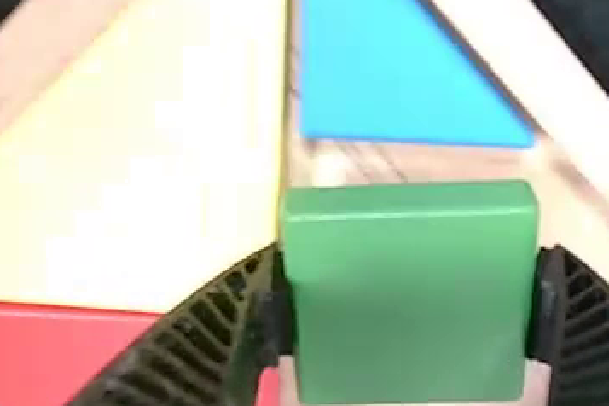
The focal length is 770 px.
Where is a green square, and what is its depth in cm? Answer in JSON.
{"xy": [408, 294], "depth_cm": 11.7}
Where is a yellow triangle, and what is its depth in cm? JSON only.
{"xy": [137, 166], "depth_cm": 11.9}
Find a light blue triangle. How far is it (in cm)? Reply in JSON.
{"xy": [374, 48], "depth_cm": 11.3}
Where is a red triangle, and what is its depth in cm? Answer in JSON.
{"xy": [34, 355], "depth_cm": 13.2}
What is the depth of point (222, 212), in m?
0.122
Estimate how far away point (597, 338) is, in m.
0.103
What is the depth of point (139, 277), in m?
0.126
